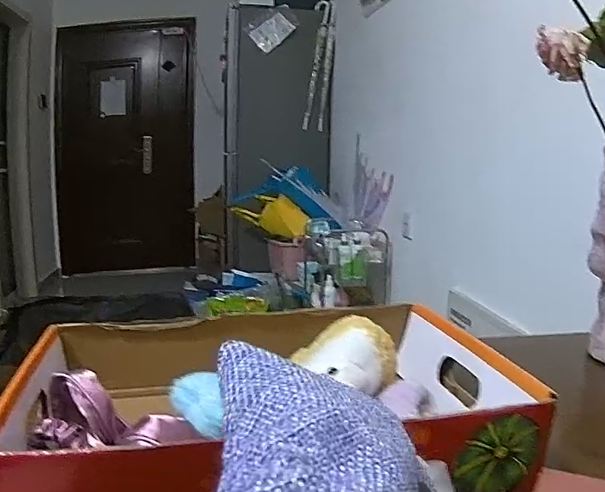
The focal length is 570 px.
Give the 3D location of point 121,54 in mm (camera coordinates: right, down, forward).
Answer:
(-1507, -1650, 4443)

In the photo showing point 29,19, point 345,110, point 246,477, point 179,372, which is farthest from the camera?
point 29,19

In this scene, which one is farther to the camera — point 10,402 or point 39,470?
point 10,402

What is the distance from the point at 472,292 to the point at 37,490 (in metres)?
1.352

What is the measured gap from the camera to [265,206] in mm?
2807

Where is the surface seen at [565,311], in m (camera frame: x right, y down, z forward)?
(0.524, 0.117, 1.047)

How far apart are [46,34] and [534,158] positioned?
4.252m

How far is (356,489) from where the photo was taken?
10.0cm

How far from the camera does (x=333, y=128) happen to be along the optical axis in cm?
299.1

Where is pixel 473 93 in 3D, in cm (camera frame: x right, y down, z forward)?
(44.6, -42.2, 144.7)

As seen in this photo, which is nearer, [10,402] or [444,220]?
[10,402]

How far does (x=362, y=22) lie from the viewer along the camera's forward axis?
244.3 cm

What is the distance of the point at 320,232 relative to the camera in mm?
2308

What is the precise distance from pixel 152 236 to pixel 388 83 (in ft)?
10.208

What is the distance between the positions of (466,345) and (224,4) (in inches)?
184.32

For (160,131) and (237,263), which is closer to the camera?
(237,263)

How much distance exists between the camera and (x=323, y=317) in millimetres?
505

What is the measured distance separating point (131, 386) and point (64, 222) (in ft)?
14.787

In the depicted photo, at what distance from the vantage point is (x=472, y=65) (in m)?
1.441

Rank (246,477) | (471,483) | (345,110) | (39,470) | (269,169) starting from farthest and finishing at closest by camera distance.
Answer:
(269,169)
(345,110)
(471,483)
(39,470)
(246,477)

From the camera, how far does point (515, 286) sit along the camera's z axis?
1.242 meters

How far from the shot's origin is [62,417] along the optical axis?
0.334 meters

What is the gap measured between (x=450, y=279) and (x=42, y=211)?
3.706 m
